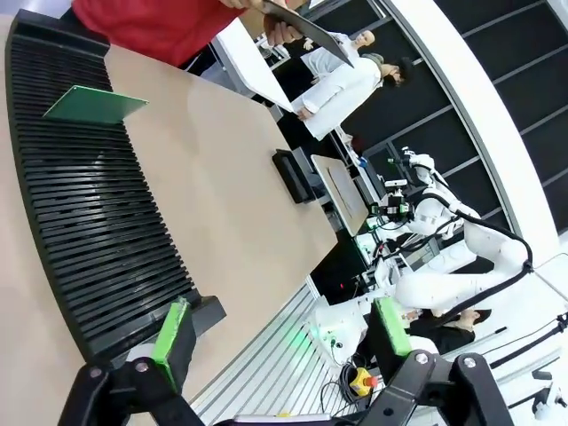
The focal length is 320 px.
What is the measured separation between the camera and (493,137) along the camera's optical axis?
394.2cm

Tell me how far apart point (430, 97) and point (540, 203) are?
2.409 meters

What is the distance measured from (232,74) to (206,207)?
88.4cm

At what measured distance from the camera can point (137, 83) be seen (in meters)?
0.512

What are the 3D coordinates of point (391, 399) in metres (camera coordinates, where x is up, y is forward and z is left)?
(-0.051, 0.076, -0.030)

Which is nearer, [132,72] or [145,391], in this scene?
[145,391]

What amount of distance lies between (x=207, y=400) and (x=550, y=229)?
542.9 cm

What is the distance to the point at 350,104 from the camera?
7.014 feet

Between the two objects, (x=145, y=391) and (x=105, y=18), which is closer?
(x=145, y=391)

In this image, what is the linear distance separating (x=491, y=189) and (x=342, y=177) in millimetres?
3255

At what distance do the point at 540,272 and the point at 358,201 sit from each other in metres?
3.442

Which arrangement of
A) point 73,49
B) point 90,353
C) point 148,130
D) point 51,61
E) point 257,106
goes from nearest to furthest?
point 90,353 < point 51,61 < point 73,49 < point 148,130 < point 257,106

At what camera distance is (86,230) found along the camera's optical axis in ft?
0.933

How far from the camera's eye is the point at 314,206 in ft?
3.686

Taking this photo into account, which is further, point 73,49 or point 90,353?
point 73,49

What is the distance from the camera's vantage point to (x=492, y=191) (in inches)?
169.16

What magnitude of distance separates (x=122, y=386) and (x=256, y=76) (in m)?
1.482

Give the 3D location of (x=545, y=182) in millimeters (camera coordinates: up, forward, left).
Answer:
(567, 3867, -4167)

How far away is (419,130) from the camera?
14.884ft

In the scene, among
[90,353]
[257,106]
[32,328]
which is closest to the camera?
[32,328]

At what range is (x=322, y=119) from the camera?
2.194m

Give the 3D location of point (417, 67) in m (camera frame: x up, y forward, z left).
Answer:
(2.363, 4.342, -2.101)

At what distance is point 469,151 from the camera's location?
14.190 ft
